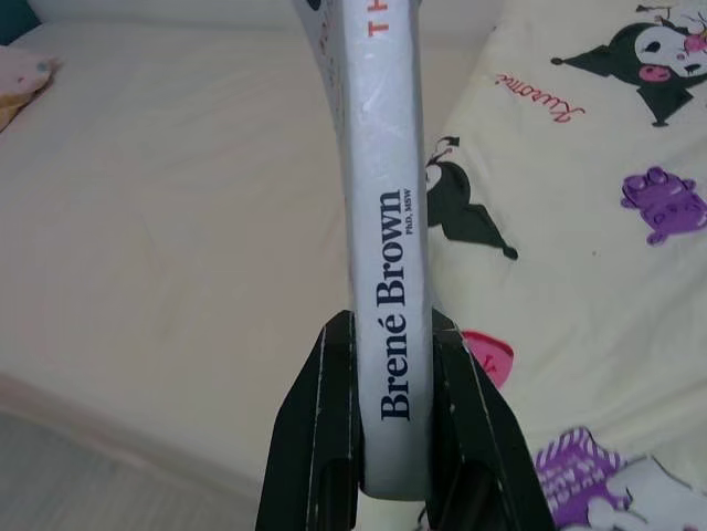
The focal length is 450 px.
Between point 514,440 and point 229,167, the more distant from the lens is point 229,167.
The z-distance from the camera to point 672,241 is 50 cm.
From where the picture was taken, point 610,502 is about 37 cm away.
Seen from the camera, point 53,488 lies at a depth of 100 cm.
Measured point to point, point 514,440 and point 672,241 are 55 cm apart.
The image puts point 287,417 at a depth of 7 cm.
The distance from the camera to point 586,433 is 40 cm.
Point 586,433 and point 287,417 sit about 42 cm from each other.
